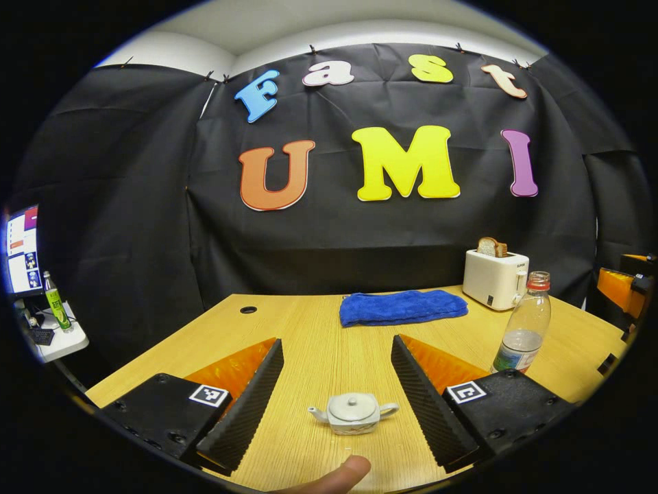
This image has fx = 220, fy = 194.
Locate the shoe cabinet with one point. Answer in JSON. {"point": null}
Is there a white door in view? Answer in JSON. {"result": false}
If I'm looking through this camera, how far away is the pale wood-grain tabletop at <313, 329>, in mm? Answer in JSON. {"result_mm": 481}
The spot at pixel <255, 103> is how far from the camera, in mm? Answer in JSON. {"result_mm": 728}
